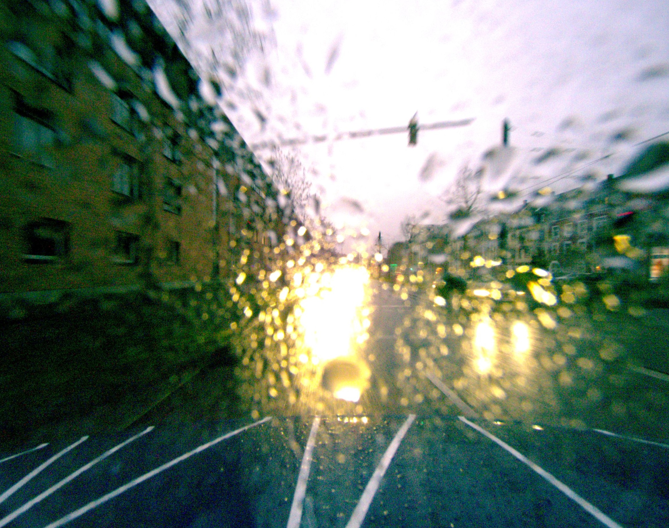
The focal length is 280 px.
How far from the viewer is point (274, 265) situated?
145 ft

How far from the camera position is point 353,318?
29.8 feet

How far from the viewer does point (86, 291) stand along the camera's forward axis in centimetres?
1065

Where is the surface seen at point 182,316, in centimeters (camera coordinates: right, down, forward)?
(-483, 167, 849)

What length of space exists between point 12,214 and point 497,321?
635 inches

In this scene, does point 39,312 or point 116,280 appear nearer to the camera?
point 39,312

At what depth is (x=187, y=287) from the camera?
18.2 m

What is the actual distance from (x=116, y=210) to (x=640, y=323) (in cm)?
1917

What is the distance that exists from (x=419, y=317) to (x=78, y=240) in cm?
1300

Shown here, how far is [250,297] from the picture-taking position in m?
14.3

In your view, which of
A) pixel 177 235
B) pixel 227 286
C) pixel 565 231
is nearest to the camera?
pixel 177 235

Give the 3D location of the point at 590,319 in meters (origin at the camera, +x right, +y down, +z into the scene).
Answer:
(7.50, 1.65, 8.64)

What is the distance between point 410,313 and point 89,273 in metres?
12.8

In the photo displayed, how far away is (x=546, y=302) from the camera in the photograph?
11.5 metres

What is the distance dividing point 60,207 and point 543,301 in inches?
748

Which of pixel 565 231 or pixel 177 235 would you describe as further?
pixel 565 231

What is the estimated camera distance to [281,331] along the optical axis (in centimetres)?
760

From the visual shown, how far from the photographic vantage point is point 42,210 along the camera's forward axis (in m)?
9.06

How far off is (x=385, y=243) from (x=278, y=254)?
58.9 ft

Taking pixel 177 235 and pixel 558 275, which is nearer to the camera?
pixel 177 235

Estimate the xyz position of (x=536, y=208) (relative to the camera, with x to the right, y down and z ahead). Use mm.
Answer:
(43519, -11854, 63943)

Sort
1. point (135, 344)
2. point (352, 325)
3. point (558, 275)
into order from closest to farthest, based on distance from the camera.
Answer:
point (135, 344) → point (352, 325) → point (558, 275)

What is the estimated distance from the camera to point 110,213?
11974 mm
